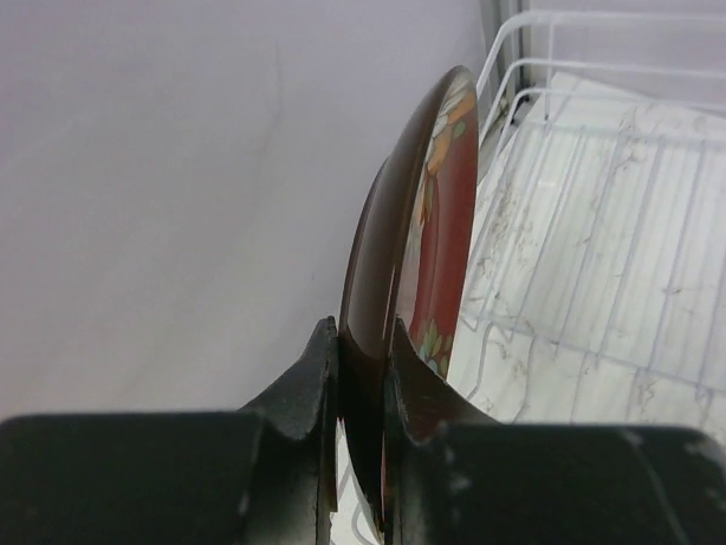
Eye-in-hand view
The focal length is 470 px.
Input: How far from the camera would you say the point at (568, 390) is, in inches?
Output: It's 13.6 in away.
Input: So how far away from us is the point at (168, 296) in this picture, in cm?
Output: Its depth is about 28.0 cm.
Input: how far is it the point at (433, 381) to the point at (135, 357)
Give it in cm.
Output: approx 24.4 cm
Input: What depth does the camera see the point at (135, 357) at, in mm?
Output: I'd estimate 282 mm.
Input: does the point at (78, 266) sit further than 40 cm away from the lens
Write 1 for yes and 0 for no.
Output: 0
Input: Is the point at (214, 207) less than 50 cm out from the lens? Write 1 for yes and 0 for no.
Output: 1
